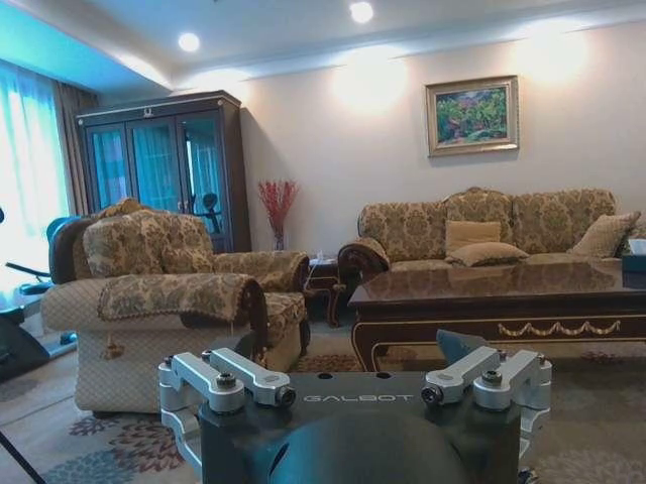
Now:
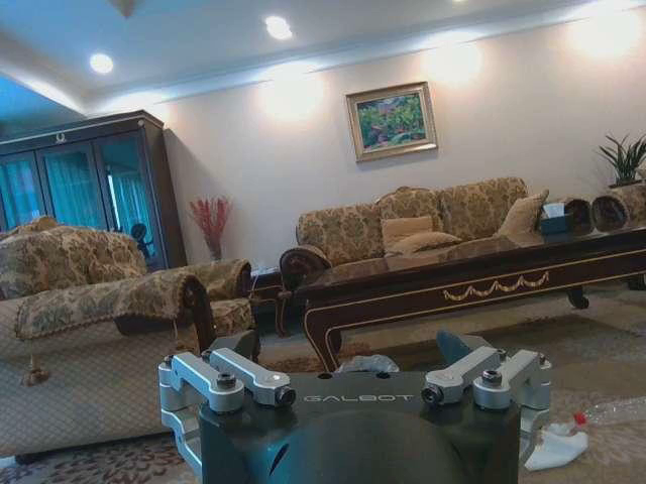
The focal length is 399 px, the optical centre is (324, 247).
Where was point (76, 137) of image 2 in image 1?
[161, 112]
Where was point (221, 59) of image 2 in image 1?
[302, 41]
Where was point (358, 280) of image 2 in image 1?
[411, 302]
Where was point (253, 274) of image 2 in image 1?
[311, 263]
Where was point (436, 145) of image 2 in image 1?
[517, 146]
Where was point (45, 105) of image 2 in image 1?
[136, 80]
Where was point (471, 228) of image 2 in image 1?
[544, 241]
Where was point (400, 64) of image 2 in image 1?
[489, 54]
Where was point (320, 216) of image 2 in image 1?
[384, 210]
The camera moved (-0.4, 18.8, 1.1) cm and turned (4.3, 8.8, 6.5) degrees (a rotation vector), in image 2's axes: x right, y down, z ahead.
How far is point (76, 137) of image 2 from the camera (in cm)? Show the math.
Match in image 1: (161, 112)
Lens distortion: small
With the camera's turn undone = (161, 112) rotated by (-4.3, -8.8, -6.5) degrees = (75, 159)
Disparity in y = 159 - 137 = 22 px
Pixels from centre = 159 - 247 = -88 px
Depth = (focal length × move down - pixels from centre × move ahead) / disparity = (399 × 18.8 - (-88) × 1.1) / 22 = (7501.2 - (-96.8)) / 22 = 7598 / 22 = 345.4 cm
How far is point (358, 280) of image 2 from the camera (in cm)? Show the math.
Match in image 1: (411, 302)
Lens distortion: small
With the camera's turn undone = (411, 302) rotated by (-4.3, -8.8, -6.5) degrees = (356, 325)
Disparity in y = 325 - 280 = 45 px
Pixels from centre = 325 - 247 = 78 px
Depth = (focal length × move down - pixels from centre × move ahead) / disparity = (399 × 18.8 - 78 × 1.1) / 45 = (7501.2 - 85.8) / 45 = 7415.4 / 45 = 164.8 cm
